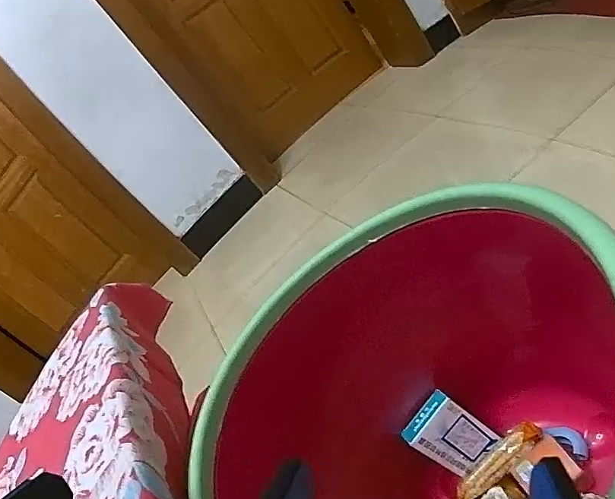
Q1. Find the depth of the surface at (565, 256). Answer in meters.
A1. roughly 0.190 meters

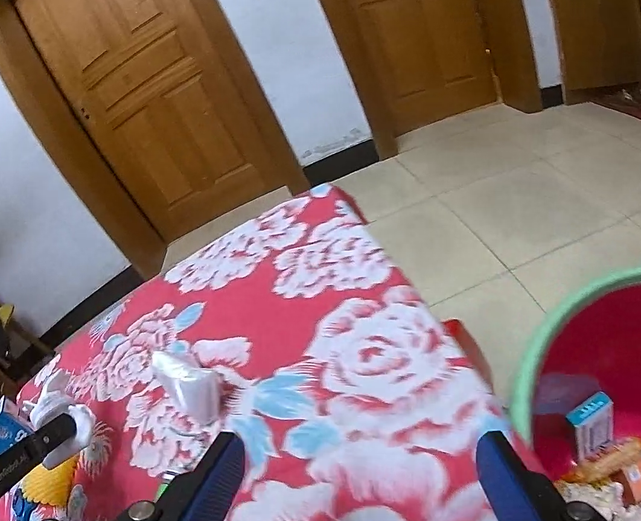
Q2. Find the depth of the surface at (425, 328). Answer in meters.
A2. roughly 0.212 meters

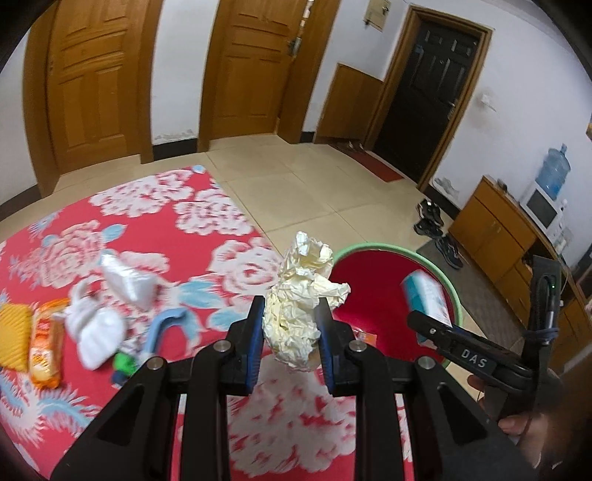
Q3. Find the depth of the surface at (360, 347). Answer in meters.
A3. roughly 0.075 meters

